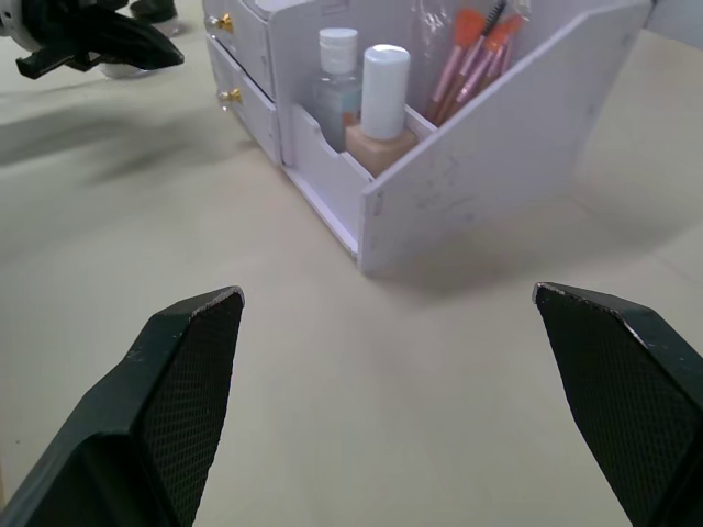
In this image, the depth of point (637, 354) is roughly 6.7 centimetres.
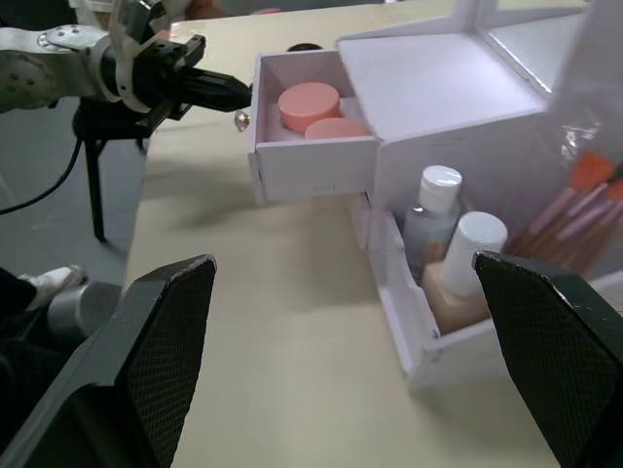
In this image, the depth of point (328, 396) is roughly 25.5 centimetres.
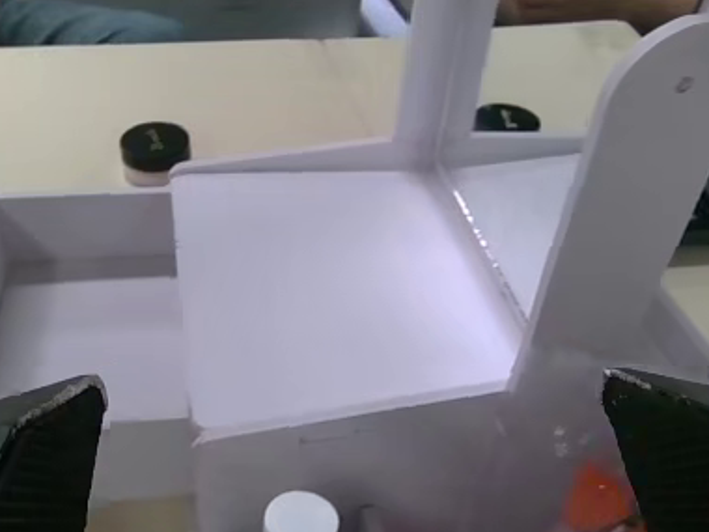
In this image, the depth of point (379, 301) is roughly 28.8 centimetres.
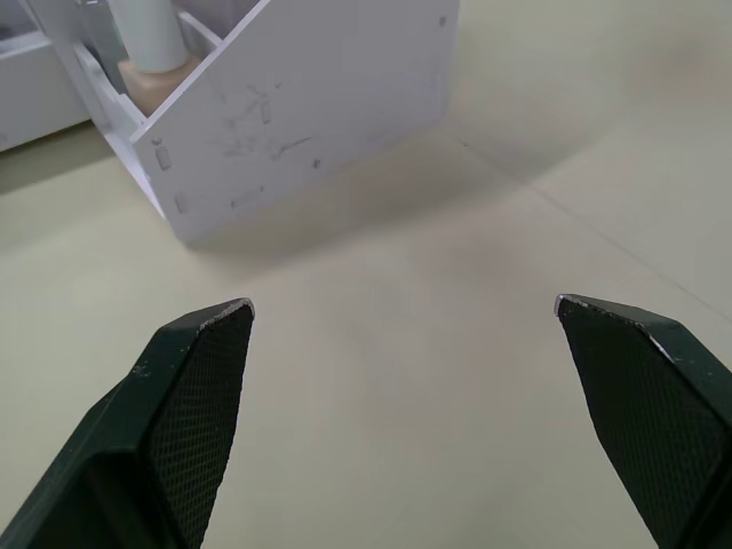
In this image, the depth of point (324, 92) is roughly 23.0 centimetres.
